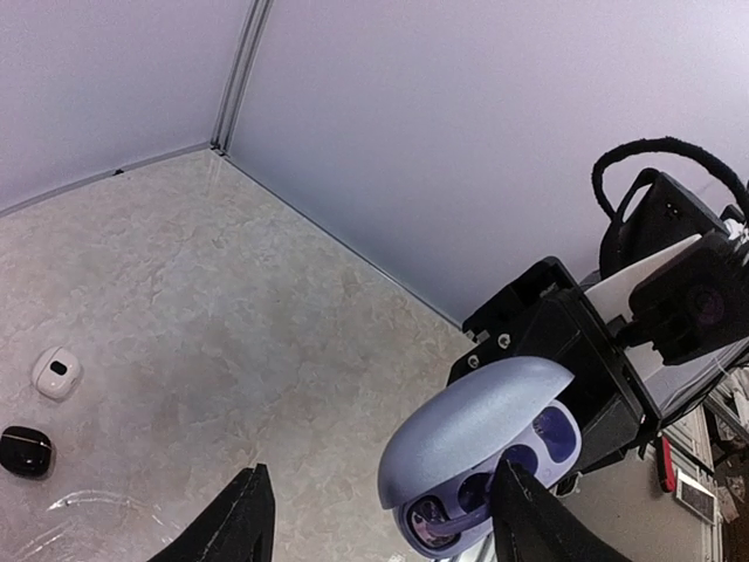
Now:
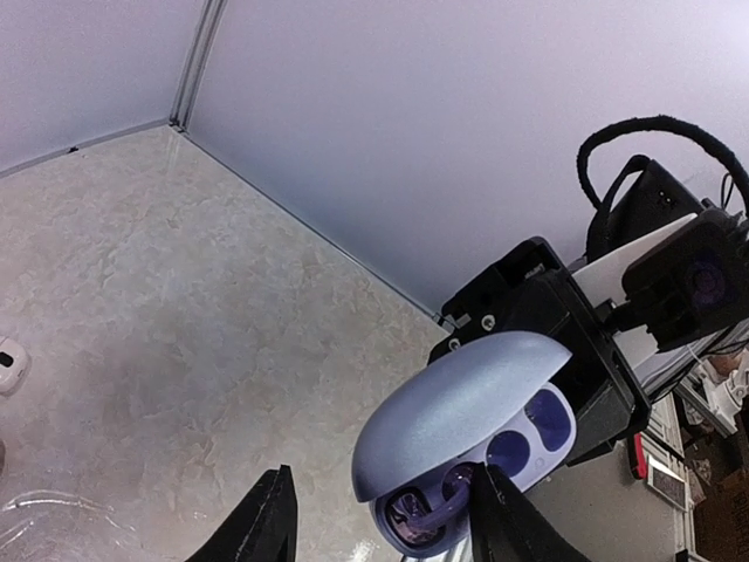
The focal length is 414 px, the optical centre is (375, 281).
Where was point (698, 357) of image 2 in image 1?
[725, 370]
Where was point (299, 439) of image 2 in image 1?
[338, 448]
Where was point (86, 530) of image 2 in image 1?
[133, 528]
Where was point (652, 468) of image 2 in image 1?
[681, 482]
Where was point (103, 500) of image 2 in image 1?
[151, 500]
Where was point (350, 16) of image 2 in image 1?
[383, 44]
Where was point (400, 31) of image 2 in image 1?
[432, 57]
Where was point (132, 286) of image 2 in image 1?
[180, 302]
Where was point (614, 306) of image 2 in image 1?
[625, 321]
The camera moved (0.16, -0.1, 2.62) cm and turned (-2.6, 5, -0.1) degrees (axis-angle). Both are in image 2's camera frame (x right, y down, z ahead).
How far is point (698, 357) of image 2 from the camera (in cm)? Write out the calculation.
In image 1: (725, 370)
Lens distortion: too large to triangulate
Depth ≈ 52.3 cm
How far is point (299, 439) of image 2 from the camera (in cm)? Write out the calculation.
In image 1: (338, 448)
Lens distortion: too large to triangulate
Depth ≈ 39.4 cm
